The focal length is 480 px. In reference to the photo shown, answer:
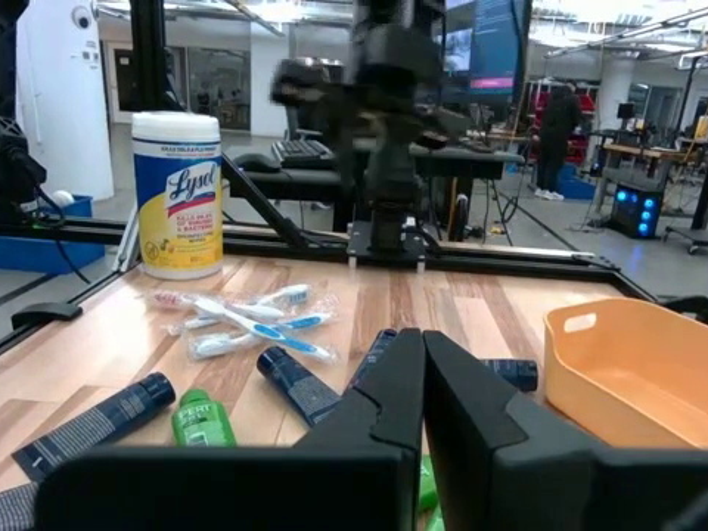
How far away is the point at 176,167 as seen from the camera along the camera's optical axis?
0.601 metres

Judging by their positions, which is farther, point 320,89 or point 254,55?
point 254,55

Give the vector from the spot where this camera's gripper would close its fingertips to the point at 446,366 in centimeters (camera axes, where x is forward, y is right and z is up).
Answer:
(-2.5, 0.1, 0.1)

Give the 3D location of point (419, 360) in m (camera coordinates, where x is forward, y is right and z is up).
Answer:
(0.086, 0.012, -0.017)

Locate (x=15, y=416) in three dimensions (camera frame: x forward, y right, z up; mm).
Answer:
(374, -259, -116)

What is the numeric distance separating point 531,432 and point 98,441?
0.365 meters

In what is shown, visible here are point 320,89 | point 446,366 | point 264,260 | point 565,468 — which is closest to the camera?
point 565,468

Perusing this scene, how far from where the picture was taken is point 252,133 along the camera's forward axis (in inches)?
199.96

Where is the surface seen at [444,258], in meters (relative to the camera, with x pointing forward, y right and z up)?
(0.779, 0.149, 0.011)

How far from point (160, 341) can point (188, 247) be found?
17.6 centimetres

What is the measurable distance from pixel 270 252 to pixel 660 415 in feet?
1.856

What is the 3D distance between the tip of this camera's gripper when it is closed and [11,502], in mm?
303

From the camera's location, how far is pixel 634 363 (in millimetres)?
465

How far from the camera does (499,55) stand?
0.990 meters

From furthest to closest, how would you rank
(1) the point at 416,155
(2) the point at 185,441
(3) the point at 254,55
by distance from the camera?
(3) the point at 254,55, (1) the point at 416,155, (2) the point at 185,441

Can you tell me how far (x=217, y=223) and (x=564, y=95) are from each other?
531.6cm

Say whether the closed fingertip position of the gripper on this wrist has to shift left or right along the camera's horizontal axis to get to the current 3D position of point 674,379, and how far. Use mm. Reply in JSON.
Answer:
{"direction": "right", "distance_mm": 289}

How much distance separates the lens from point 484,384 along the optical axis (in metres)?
0.075

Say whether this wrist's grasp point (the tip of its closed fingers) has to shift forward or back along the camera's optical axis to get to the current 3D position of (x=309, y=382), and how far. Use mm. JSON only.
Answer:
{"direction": "forward", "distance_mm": 297}

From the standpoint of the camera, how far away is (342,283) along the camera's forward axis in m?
0.683

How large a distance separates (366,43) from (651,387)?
1.373ft

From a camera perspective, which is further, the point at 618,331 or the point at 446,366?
the point at 618,331

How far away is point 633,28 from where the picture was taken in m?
5.003

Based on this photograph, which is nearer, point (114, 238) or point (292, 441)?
point (292, 441)

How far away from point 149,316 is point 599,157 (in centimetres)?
571.1

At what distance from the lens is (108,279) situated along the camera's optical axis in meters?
0.637

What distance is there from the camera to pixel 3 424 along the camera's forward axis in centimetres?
36.6
